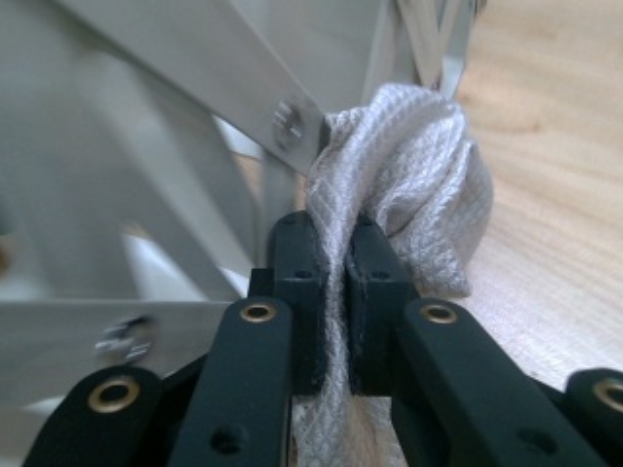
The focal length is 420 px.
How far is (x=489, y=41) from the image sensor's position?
0.219 meters

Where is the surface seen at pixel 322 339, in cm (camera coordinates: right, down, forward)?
(0.2, 2.1, 8.5)

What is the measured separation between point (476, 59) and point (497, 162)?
0.217 ft

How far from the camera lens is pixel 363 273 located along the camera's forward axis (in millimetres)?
81

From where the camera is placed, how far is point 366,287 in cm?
7.8

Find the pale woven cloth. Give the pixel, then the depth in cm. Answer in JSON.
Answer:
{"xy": [407, 183], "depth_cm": 11.3}

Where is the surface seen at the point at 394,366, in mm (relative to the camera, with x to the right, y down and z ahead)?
(15, 24, 78)

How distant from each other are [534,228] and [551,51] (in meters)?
0.102

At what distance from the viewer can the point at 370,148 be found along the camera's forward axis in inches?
4.10

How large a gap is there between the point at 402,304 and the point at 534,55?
0.188m

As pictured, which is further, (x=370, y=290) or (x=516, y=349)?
(x=516, y=349)

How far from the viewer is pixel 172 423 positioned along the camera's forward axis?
6.1cm

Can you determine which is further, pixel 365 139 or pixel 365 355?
pixel 365 139

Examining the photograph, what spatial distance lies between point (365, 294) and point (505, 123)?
0.149 meters

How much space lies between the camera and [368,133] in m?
0.104

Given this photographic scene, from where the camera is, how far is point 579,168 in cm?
17.4

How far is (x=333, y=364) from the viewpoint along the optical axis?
0.084 metres

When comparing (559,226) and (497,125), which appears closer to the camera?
(559,226)
